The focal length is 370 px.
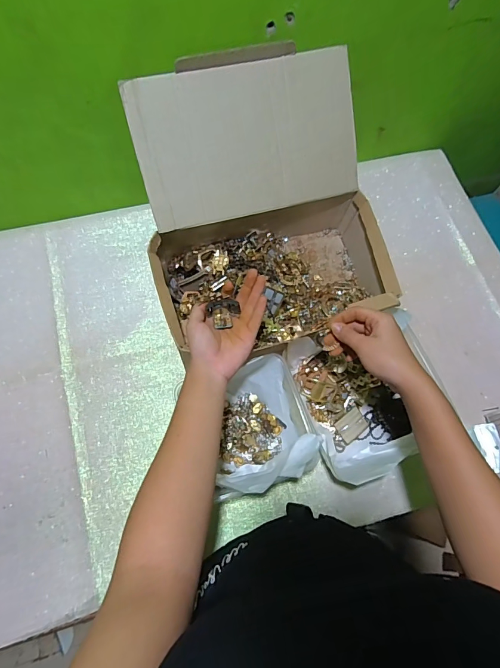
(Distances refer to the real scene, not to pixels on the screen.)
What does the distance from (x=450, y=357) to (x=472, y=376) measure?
0.043m

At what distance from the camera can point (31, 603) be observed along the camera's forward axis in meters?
0.455

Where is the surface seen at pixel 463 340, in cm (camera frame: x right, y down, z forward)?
(35.7, 1.1, 61.9)

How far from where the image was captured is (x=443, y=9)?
1.729 feet

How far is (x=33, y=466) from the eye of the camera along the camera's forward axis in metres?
0.515

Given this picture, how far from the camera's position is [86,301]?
0.610m

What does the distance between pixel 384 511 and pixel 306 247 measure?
438mm

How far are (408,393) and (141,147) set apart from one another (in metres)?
0.456

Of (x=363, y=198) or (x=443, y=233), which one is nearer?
(x=363, y=198)

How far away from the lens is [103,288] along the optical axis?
0.620 m

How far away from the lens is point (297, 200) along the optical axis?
1.847 ft

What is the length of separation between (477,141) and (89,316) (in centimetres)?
89.0

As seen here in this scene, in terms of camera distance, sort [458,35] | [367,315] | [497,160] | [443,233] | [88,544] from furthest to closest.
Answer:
1. [497,160]
2. [443,233]
3. [458,35]
4. [88,544]
5. [367,315]

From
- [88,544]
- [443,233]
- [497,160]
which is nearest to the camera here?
[88,544]

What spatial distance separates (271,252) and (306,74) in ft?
0.835

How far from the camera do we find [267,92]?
511mm

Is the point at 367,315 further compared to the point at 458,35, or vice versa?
the point at 458,35

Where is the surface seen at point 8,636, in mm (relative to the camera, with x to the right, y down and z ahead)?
(-289, 361, 442)

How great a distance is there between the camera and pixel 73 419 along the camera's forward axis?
0.542m

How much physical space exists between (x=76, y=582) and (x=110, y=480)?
12.3 centimetres

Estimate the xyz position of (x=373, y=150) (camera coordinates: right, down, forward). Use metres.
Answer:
(0.237, -0.352, 0.710)

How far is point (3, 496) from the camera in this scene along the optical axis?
50.1 cm

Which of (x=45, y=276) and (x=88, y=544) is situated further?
(x=45, y=276)
